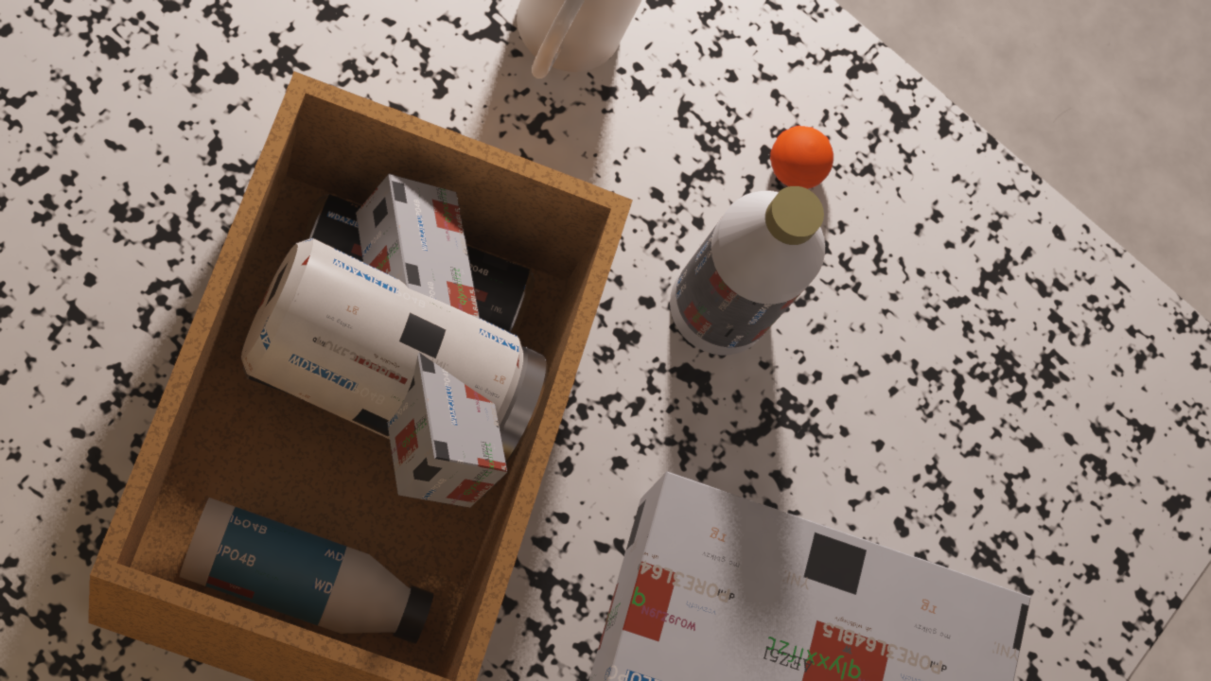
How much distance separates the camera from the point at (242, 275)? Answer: 1.23 m
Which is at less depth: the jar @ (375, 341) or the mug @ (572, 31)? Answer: the jar
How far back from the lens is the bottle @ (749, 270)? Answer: 1.21 m
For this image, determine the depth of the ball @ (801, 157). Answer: 1.34 m
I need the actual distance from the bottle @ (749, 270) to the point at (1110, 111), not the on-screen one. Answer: 1.32 m
